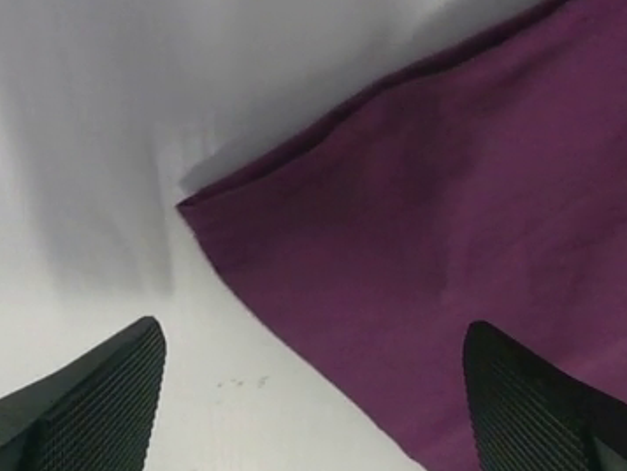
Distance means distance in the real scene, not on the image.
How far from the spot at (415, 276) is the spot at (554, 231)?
Around 3.2 cm.
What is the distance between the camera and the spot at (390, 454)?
Roughly 20.7 cm.
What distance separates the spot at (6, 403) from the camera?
Maybe 9.7 cm.
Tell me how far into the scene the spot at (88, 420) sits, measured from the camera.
10.0 cm, roughly.
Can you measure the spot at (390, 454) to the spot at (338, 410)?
Best guess: 2.9 cm.
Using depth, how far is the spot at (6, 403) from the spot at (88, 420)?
I get 1.2 cm.
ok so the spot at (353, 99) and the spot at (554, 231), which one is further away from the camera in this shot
The farther one is the spot at (554, 231).
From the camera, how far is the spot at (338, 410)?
It's about 19.1 cm away.
